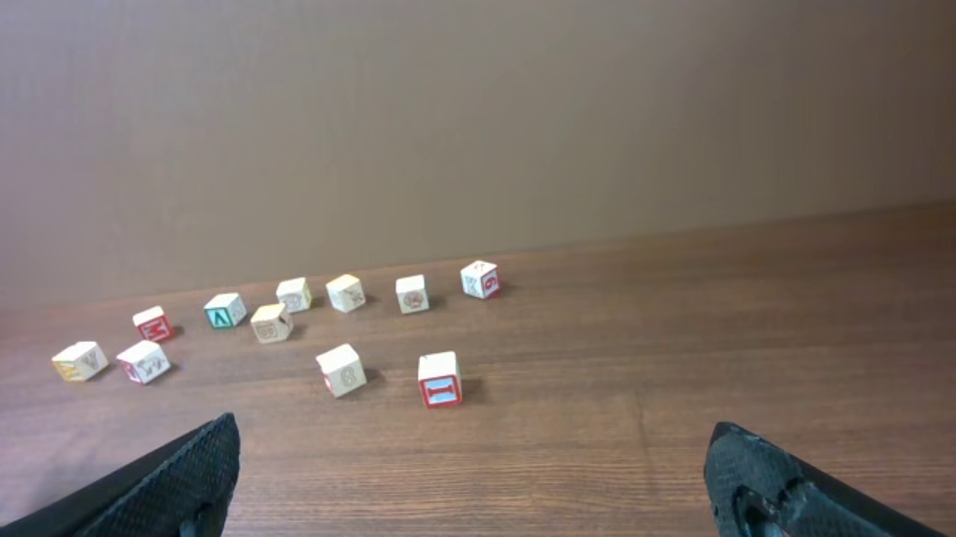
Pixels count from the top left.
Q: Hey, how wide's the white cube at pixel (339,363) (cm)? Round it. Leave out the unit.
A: 3
